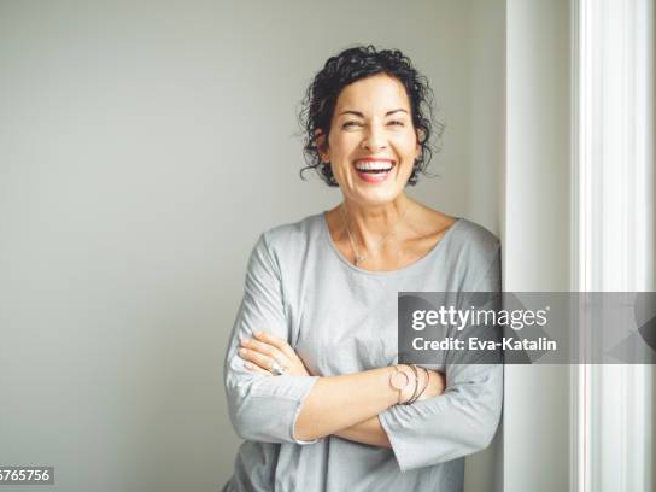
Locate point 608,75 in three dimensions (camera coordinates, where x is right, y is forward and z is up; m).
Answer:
(0.42, 0.94, 0.25)

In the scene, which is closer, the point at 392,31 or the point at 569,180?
the point at 569,180

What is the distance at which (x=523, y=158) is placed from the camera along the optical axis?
1260mm

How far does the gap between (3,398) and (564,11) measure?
218cm

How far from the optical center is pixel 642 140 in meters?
0.84

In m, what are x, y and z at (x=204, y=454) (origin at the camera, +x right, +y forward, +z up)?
(-0.44, 2.27, -0.74)

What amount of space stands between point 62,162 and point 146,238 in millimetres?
398

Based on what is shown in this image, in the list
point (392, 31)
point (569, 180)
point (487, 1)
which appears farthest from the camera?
point (392, 31)

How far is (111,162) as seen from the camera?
2.23 metres

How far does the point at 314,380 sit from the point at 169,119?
4.17ft

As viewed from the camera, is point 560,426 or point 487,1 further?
point 487,1

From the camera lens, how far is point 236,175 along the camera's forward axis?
7.21 feet

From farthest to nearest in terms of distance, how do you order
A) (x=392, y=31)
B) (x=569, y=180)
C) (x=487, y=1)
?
1. (x=392, y=31)
2. (x=487, y=1)
3. (x=569, y=180)

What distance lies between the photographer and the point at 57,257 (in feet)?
7.41

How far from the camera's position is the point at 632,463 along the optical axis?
0.89 metres

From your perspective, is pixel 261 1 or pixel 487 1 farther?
pixel 261 1

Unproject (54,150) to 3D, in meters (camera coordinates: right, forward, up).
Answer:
(-0.96, 2.24, 0.34)

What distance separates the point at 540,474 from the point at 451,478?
251 millimetres

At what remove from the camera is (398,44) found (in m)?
2.10

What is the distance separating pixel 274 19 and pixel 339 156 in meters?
0.96

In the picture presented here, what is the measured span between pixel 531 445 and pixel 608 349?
40 centimetres

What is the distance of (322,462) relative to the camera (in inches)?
55.3

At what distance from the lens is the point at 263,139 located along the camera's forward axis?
2193 millimetres
